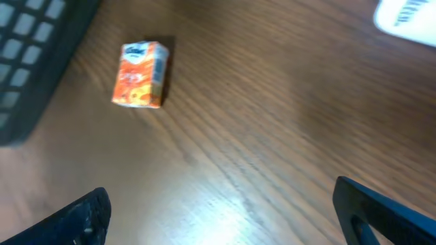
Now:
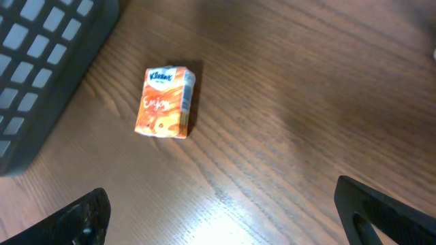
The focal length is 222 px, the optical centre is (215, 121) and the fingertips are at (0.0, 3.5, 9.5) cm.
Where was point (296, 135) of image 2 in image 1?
[252, 102]
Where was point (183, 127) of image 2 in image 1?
[155, 97]
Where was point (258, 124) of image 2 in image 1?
[221, 93]
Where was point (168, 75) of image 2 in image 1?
[141, 50]
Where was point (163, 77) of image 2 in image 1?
[137, 52]
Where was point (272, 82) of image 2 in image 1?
[234, 54]
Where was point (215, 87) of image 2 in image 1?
[185, 60]
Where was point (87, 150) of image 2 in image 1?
[77, 122]
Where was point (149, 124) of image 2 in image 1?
[124, 94]
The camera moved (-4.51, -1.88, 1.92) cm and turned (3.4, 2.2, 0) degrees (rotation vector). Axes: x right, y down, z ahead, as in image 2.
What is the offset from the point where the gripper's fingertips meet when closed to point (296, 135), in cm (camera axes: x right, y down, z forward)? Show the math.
Match in image 1: (252, 102)
Lens distortion: small
Without the rotation = (252, 102) rotated by (-3.4, -2.2, 0) degrees = (243, 115)
Shift in x = 243 − 296 = -53 px
Pixels from centre = 243 − 215 = 28 px
Depth = (focal length × move right − pixels from centre × move ahead) ÷ shift = (222 × (-4.51) − 28 × 1.92) ÷ (-53) = (-1001.22 − 53.76) ÷ (-53) = -1054.98 ÷ (-53) = 19.9 cm
Right of the camera = (x − centre x) × depth ÷ focal length = (296 − 215) × 19.9 ÷ 222 = 7.3 cm
Down from the camera = (y − centre y) × depth ÷ focal length = (135 − 121) × 19.9 ÷ 222 = 1.3 cm
From the fingertips = (right, down, depth) − fingertips = (7.3, 1.3, 19.9) − (0.0, 3.5, 9.5) = (7.3, -2.2, 10.4) cm
Is that point where the fingertips would close? no
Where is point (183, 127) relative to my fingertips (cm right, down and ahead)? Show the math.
Match in image 1: (155, 97)
Lens distortion: small
Without the rotation = (155, 97) rotated by (-3.4, -2.2, 0) degrees = (146, 110)
Shift in x = 146 − 183 = -37 px
Pixels from centre = 146 − 215 = -69 px
Depth = (focal length × move right − pixels from centre × move ahead) ÷ shift = (222 × (-4.51) − (-69) × 1.92) ÷ (-37) = (-1001.22 − (-132.48)) ÷ (-37) = -868.74 ÷ (-37) = 23.5 cm
Right of the camera = (x − centre x) × depth ÷ focal length = (183 − 215) × 23.5 ÷ 222 = -3.4 cm
Down from the camera = (y − centre y) × depth ÷ focal length = (127 − 121) × 23.5 ÷ 222 = 0.6 cm
From the fingertips = (right, down, depth) − fingertips = (-3.4, 0.6, 23.5) − (0.0, 3.5, 9.5) = (-3.4, -2.9, 14.0) cm
Is that point where the fingertips would close? no
